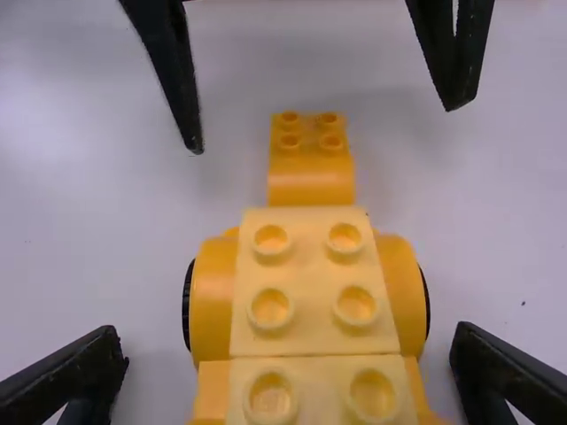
The segment joining the surface at (211, 351) and the surface at (89, 367) has a length of 3cm.
The depth at the surface at (413, 207) is 14cm.
Comparing the surface at (220, 305) with the surface at (121, 149), the nearer to the camera is the surface at (220, 305).
The segment joining the surface at (121, 149) and the surface at (240, 270) has a length of 13cm.
distance from the surface at (220, 305) to the surface at (528, 50) is roughly 28cm
The depth at the surface at (89, 367) is 8cm.
